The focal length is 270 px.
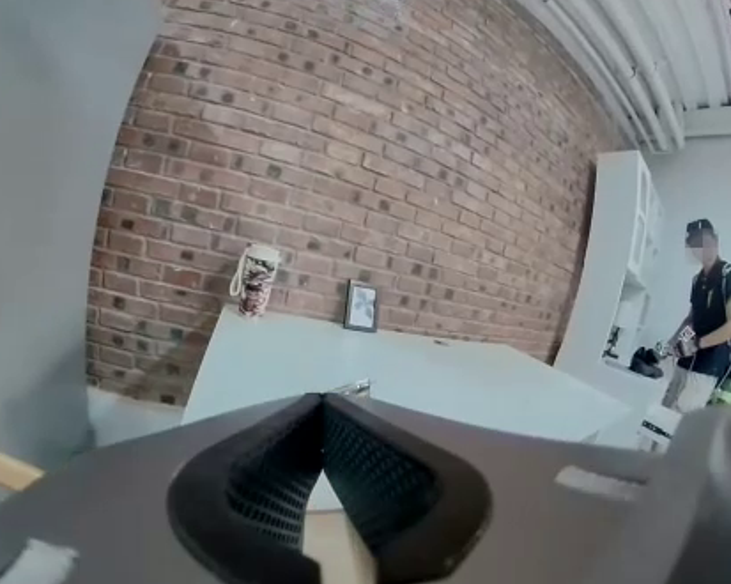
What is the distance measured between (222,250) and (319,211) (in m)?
0.29

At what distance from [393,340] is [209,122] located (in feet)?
2.67

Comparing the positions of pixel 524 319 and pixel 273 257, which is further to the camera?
pixel 524 319

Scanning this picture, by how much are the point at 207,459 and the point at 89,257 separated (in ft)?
2.39

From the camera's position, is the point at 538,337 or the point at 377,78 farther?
the point at 538,337

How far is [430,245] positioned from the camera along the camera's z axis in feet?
3.01

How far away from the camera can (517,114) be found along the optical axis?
3.184 ft

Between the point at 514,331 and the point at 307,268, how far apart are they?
103.5 centimetres

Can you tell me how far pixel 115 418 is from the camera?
0.56 metres

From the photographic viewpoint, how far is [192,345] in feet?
2.19

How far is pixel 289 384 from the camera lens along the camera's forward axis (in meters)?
0.41

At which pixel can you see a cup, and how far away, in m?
[259, 280], 0.599 m

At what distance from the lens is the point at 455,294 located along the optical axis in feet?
3.34

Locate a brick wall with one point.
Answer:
(420,174)

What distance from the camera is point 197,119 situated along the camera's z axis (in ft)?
1.73

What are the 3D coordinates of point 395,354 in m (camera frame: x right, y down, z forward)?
(0.080, 0.163, 0.700)

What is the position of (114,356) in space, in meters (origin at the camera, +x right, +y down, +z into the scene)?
(-0.722, 0.212, 0.574)

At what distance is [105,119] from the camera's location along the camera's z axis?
334 millimetres

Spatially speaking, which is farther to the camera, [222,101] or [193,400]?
[222,101]
